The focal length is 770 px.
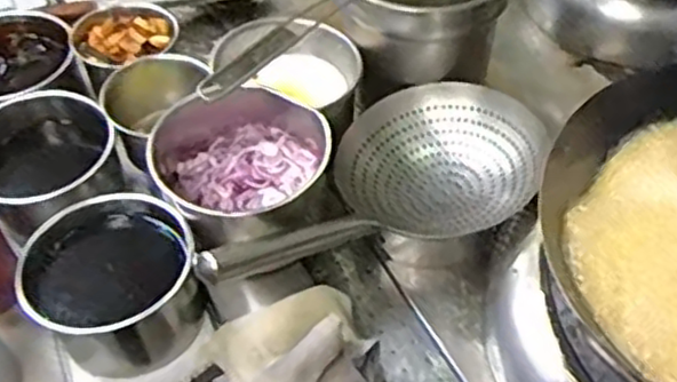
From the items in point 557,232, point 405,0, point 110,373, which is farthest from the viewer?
point 405,0

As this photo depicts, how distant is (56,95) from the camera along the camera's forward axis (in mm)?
907

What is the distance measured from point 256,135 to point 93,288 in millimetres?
235

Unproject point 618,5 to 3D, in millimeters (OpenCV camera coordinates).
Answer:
(400, -267, 1069)

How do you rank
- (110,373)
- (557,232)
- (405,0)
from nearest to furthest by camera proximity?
(557,232) → (110,373) → (405,0)

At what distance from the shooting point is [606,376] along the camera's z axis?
672 mm

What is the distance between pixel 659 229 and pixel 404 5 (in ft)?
1.261

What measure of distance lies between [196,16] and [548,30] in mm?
535

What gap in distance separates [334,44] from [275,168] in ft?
0.690

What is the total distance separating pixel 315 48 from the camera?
987 mm

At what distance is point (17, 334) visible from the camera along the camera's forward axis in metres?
0.818

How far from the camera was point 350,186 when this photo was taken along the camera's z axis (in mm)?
916

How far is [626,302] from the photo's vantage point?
25.14 inches

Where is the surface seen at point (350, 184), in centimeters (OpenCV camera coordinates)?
(1.6, -0.7, 91.6)

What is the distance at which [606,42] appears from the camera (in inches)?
42.80

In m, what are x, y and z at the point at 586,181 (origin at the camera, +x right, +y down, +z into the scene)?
(0.241, -0.010, 0.726)

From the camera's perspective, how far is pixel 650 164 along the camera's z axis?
74.8 cm

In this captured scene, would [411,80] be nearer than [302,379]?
No

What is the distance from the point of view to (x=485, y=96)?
3.004 ft

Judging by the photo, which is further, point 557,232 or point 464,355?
point 464,355

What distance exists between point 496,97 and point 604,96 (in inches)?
7.36

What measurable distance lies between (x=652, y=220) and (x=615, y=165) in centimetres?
8.1

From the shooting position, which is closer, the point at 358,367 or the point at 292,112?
the point at 358,367
